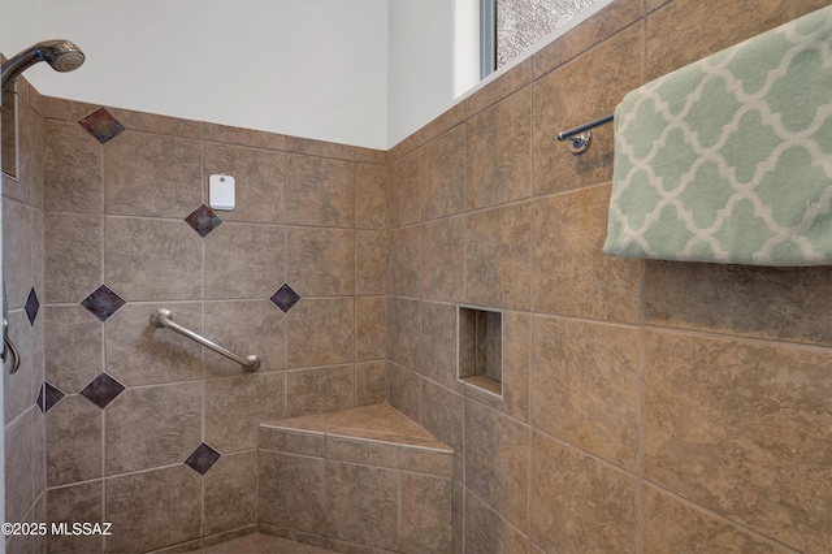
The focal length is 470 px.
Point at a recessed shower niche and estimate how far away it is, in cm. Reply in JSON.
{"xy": [480, 349], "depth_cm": 161.0}
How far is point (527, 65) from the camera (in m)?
1.303
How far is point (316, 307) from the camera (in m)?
1.937
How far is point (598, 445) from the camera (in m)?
1.105
